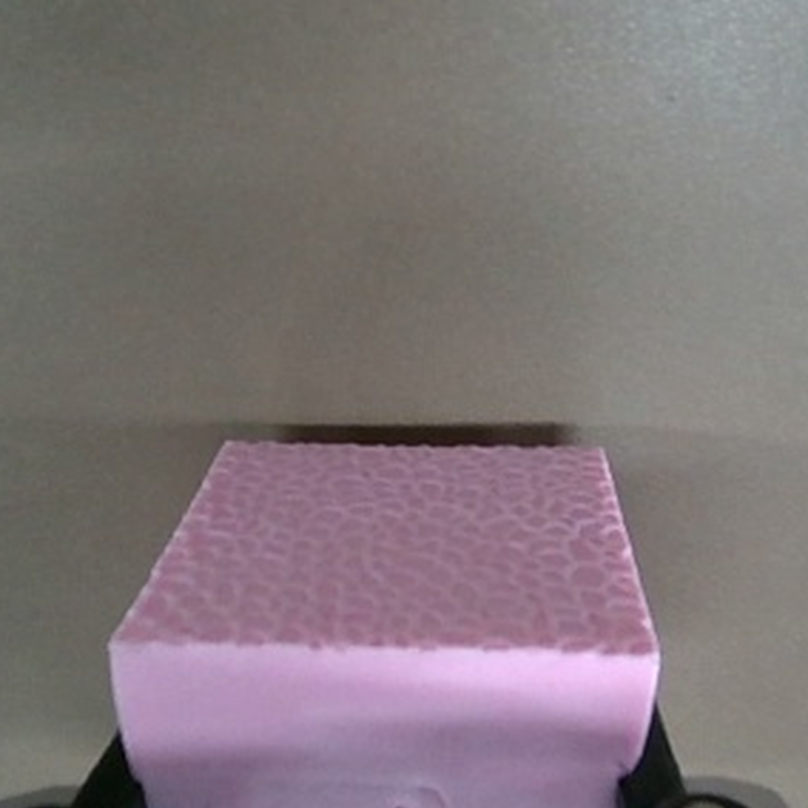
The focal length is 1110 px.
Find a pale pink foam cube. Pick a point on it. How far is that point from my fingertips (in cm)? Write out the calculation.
Where the fingertips would meet: at (398, 718), depth ~ 16.4 cm
Pale pink foam cube: at (385, 655), depth ~ 11.7 cm
Ahead = object depth - fingertip depth = 11.7 - 16.4 = -4.7 cm
Right of the fingertips ~ 0.2 cm
Down from the fingertips ~ -2.4 cm
Straight-line distance = sqrt(ahead**2 + right**2 + down**2) = sqrt((-4.7)**2 + 0.2**2 + (-2.4)**2) = 5.3 cm
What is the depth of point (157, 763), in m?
0.12
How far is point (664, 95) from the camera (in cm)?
17.0
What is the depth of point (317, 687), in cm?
11.7
